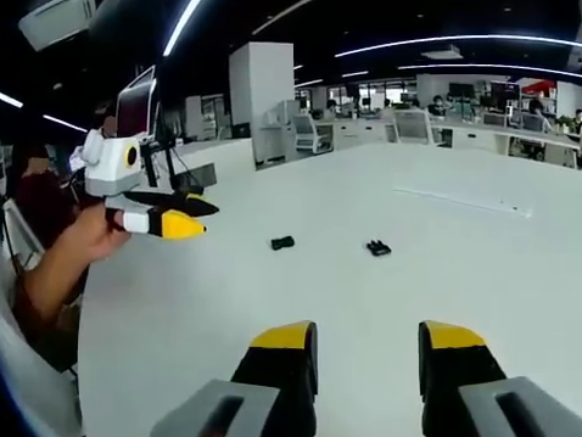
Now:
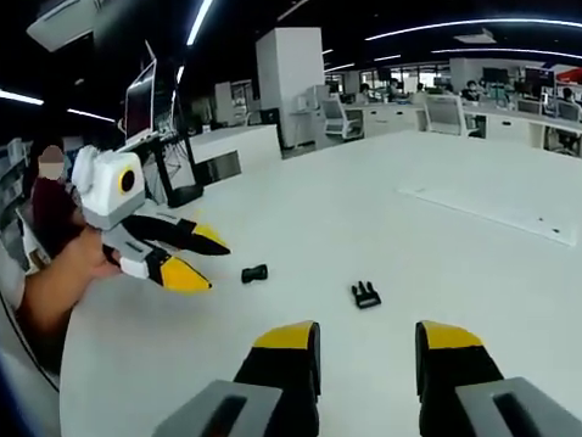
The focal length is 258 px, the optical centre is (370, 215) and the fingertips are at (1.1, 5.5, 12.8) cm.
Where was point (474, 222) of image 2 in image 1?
[451, 205]
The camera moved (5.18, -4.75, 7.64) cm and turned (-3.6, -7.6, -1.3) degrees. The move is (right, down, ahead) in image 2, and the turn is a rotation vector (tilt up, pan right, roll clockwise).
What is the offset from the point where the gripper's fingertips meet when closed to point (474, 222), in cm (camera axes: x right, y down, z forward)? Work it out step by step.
Match in image 1: (451, 205)
Lens distortion: small
Without the rotation = (451, 205) rotated by (3.6, 7.6, 1.3) degrees = (491, 190)
Shift in y = 190 - 222 = -32 px
Pixels from centre = 190 - 215 = -25 px
Depth = (focal length * move down - pixels from centre * move ahead) / shift = (258 * (-4.75) - (-25) * 7.64) / (-32) = (-1225.5 - (-191)) / (-32) = -1034.5 / (-32) = 32.3 cm
Right of the camera ≈ 13.8 cm
Down from the camera ≈ 0.9 cm
From the fingertips = (right, down, depth) - fingertips = (13.8, 0.9, 32.3) - (1.1, 5.5, 12.8) = (12.7, -4.6, 19.5) cm
Between the fingers? no
